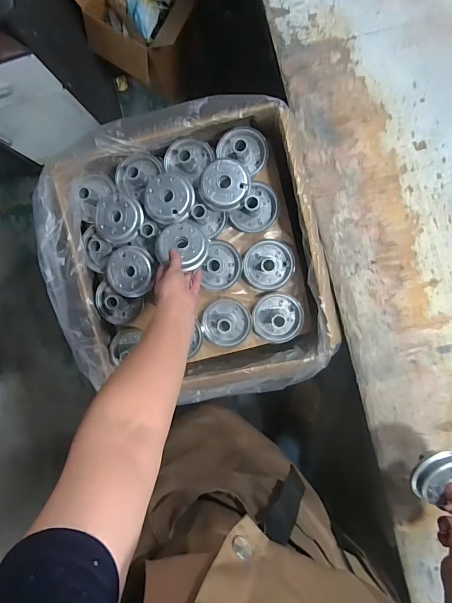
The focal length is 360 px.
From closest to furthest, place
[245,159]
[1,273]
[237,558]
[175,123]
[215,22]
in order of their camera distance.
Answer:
[237,558]
[175,123]
[245,159]
[215,22]
[1,273]

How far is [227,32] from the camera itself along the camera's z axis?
143.9cm

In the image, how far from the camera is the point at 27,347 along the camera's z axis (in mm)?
1458

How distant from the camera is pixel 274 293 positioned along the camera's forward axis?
2.285 feet

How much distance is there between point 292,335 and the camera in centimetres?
69.6

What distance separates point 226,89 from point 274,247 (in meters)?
1.20

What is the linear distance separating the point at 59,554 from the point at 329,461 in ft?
3.96

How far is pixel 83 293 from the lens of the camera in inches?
25.71

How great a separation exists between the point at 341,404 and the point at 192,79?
143.5 centimetres

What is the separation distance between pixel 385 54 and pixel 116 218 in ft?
1.82

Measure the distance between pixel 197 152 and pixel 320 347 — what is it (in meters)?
0.43

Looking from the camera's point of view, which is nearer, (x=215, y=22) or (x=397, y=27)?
(x=397, y=27)

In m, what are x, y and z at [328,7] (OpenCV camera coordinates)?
(0.181, -0.521, 0.646)

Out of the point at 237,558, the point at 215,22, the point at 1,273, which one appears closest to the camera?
the point at 237,558

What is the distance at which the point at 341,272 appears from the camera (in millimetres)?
639

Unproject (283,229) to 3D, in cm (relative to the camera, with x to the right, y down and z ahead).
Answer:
(11.1, -13.8, 69.9)

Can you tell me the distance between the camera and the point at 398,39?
637mm

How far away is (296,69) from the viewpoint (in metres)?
0.65

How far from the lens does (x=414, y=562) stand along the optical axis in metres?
0.64

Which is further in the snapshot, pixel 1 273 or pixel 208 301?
pixel 1 273

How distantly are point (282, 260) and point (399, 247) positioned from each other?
0.660ft

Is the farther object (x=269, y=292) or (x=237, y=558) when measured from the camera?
(x=269, y=292)

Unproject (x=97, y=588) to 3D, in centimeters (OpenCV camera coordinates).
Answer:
(-7.6, 16.9, 21.5)
